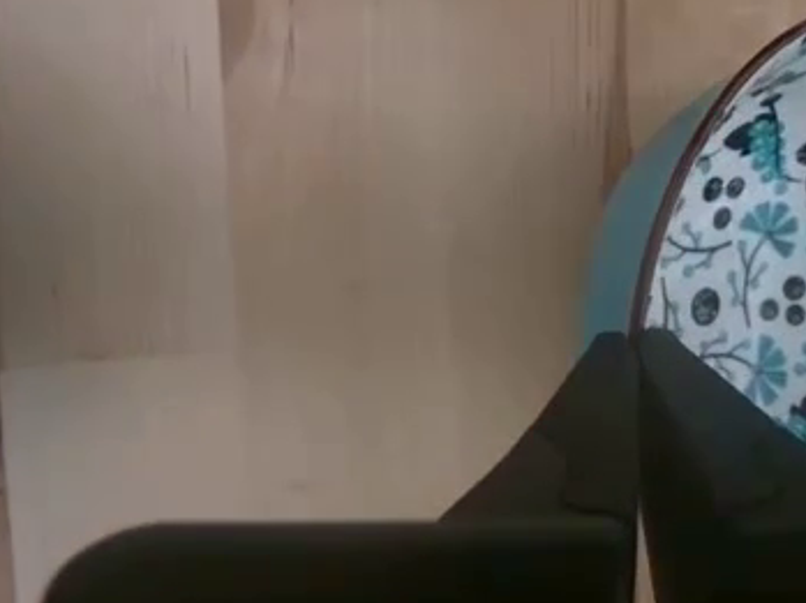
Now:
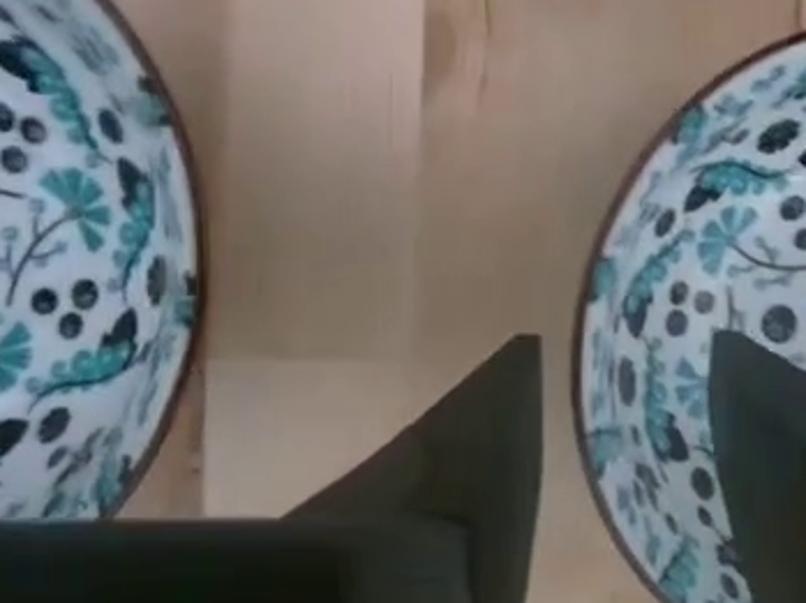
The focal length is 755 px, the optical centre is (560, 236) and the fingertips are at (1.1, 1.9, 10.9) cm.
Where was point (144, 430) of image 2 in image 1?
out of view
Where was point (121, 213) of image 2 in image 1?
out of view
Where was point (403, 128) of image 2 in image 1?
[202, 108]
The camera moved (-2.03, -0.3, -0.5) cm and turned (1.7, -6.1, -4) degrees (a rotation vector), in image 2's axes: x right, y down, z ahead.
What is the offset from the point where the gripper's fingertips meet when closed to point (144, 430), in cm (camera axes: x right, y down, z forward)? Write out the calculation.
In image 1: out of view, so can't triangulate
Estimated depth ≈ 11.4 cm
Right of the camera = (x − centre x) × depth ÷ focal length = (144 − 560) × 11.4 ÷ 755 = -6.3 cm
Down from the camera = (y − centre y) × depth ÷ focal length = (430 − 236) × 11.4 ÷ 755 = 2.9 cm
Offset = (right, down, depth) − fingertips = (-6.3, 2.9, 11.4) − (1.1, 1.9, 10.9) = (-7.4, 1.0, 0.5) cm
Between the fingers? no
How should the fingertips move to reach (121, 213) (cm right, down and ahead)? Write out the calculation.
In image 1: out of view, so can't triangulate
Estimated depth ≈ 14.8 cm
Right of the camera = (x − centre x) × depth ÷ focal length = (121 − 560) × 14.8 ÷ 755 = -8.6 cm
Down from the camera = (y − centre y) × depth ÷ focal length = (213 − 236) × 14.8 ÷ 755 = -0.5 cm
Offset = (right, down, depth) − fingertips = (-8.6, -0.5, 14.8) − (1.1, 1.9, 10.9) = (-9.7, -2.4, 3.9) cm
Between the fingers? no
